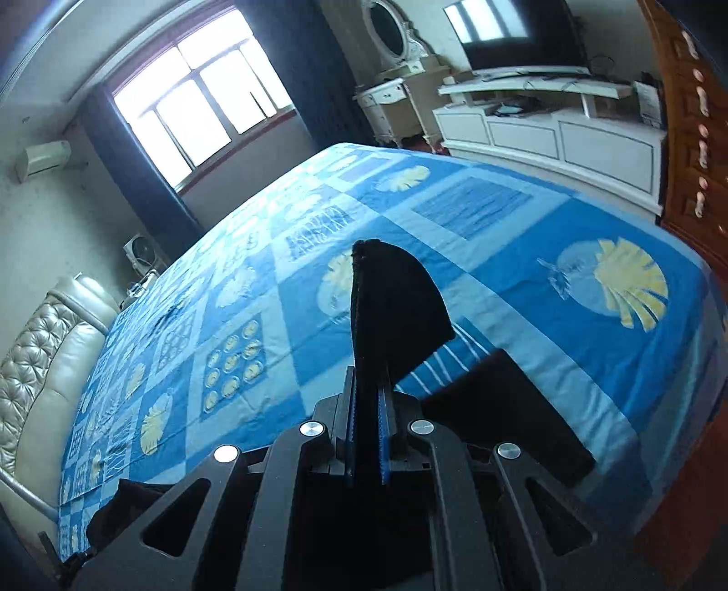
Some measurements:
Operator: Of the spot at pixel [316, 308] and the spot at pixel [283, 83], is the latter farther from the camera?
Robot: Yes.
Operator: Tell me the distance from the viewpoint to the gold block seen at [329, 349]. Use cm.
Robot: Not in frame.
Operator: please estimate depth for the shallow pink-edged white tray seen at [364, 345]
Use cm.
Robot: Not in this picture.
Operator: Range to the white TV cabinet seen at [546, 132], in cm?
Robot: 92.7 cm.
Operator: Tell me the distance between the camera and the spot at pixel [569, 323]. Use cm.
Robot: 21.2 cm.
